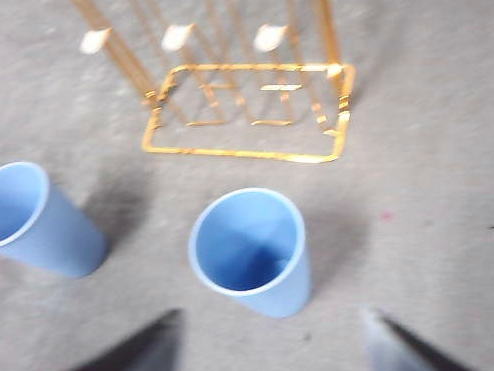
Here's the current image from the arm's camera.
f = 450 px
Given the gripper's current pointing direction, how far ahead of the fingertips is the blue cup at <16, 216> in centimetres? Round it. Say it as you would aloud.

twenty-nine centimetres

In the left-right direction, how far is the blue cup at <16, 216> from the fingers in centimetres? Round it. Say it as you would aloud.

twenty-five centimetres left

